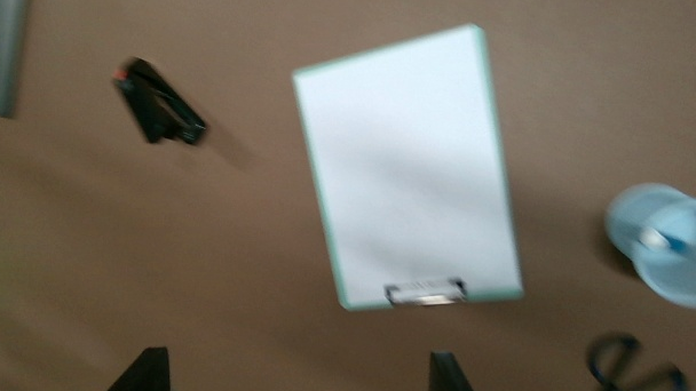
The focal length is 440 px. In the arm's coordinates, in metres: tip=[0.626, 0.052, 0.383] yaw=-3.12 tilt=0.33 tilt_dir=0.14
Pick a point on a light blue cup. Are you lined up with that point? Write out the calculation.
Light blue cup: pixel (651, 218)
Spot straight below the gripper: (425, 202)
Gap right in the image ≈ 0.205 m
Gap up in the image ≈ 0.007 m, after correcting for the viewing angle (in raw pixels, the point is below the landing spot)
Image right, in the arm's axes = (cos(yaw), sin(yaw)) = (cos(-3.12), sin(-3.12)) = (-1.000, -0.022)
Image up, in the arm's axes = (-sin(yaw), cos(yaw)) = (0.022, -1.000)
Move = gap right × image right + gap up × image up = 0.205 × (-1.000, -0.022) + 0.007 × (0.022, -1.000) = (-0.205, -0.012) m
Goal = tip + move = (0.626, 0.052) + (-0.205, -0.012) = (0.421, 0.040) m
Length of the move = √((-0.205)² + (-0.012)²) = 0.205 m
Lined up (within 0.02 m)? 0.205 ≥ 0.02, so no
